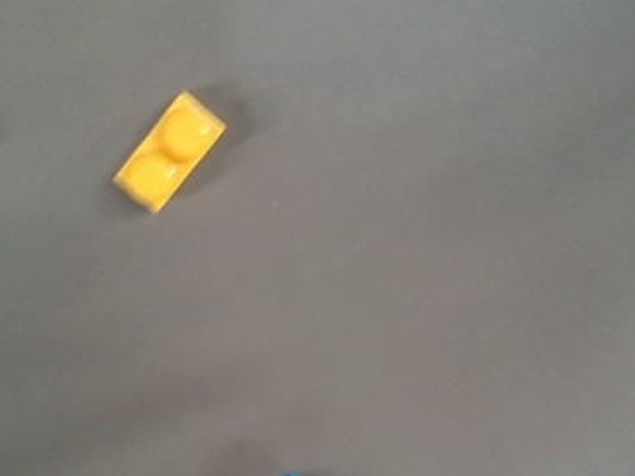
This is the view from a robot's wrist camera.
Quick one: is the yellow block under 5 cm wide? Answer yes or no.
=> Yes.
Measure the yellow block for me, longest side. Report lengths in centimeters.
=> 6.4 cm.
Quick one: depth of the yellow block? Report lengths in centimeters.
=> 36.4 cm.
